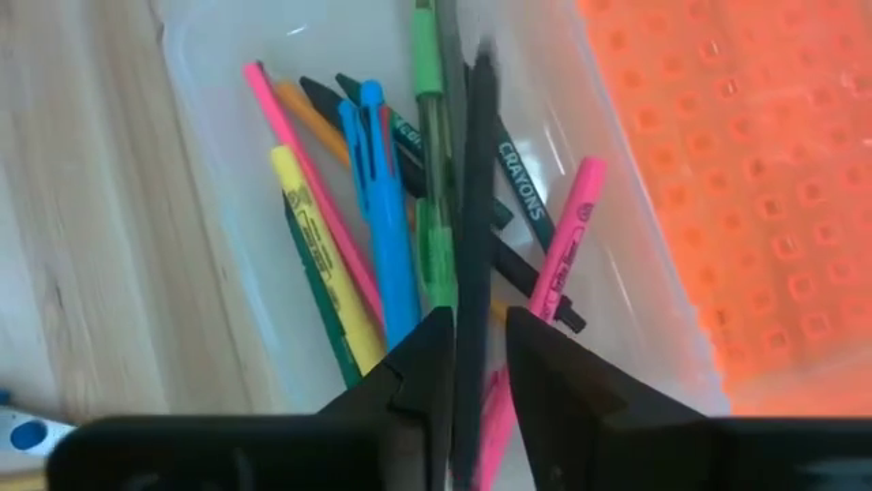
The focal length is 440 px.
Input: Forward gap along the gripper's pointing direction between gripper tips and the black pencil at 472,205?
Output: around 5.8 cm
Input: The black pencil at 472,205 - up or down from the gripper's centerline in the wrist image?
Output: up
